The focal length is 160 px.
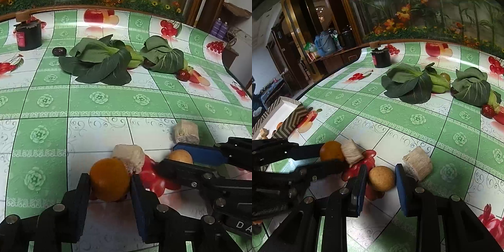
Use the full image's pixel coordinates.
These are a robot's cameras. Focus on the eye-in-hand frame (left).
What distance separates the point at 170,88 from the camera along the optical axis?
0.844ft

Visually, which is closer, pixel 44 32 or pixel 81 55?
pixel 81 55

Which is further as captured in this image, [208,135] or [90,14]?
[90,14]

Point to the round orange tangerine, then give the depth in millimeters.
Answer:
(110, 179), 103 millimeters

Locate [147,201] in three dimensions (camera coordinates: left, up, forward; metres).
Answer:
(-0.014, -0.044, 0.085)

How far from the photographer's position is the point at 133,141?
6.59 inches

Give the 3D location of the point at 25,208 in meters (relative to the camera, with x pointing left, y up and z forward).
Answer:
(0.082, -0.067, 0.098)

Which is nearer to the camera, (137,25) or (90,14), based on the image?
(90,14)

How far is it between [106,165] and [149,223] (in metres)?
0.053

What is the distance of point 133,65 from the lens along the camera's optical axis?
26.5 cm

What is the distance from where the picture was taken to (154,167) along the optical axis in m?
0.153

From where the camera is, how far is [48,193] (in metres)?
0.112

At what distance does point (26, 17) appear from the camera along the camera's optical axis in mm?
212

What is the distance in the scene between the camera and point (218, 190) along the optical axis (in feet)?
0.289

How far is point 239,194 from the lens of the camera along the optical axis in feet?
0.253

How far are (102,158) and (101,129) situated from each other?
34 mm

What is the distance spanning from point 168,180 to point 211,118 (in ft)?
0.501

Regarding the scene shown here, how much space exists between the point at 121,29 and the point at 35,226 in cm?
43.9
